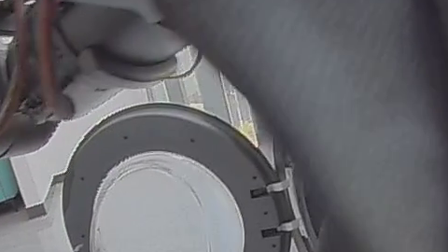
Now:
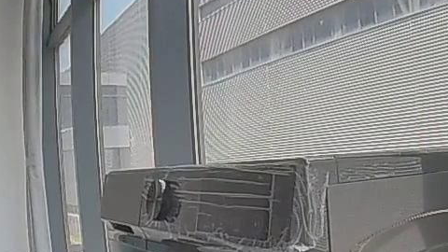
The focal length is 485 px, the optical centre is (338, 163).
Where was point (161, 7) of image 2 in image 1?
out of view
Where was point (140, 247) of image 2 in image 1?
hidden
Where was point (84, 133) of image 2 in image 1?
hidden
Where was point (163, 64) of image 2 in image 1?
out of view
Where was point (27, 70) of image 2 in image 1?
out of view
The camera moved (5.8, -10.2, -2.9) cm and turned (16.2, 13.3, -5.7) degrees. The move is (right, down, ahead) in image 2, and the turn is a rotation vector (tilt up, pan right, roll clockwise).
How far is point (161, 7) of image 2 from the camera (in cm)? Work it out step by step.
In image 1: out of view, so can't triangulate
Depth ≈ 179.0 cm
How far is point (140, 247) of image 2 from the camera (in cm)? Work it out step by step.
In image 1: hidden, so can't triangulate
Depth ≈ 76.3 cm
